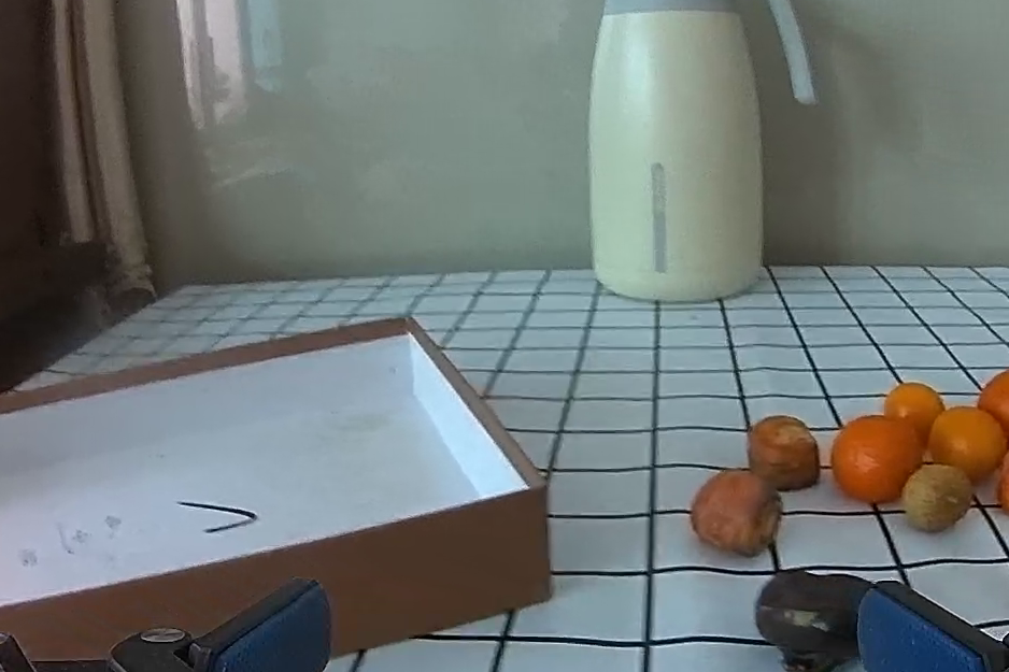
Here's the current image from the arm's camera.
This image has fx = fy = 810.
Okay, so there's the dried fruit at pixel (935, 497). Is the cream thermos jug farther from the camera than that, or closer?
farther
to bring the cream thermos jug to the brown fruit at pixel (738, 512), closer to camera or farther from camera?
closer
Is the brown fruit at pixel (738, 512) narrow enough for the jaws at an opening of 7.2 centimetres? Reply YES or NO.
YES
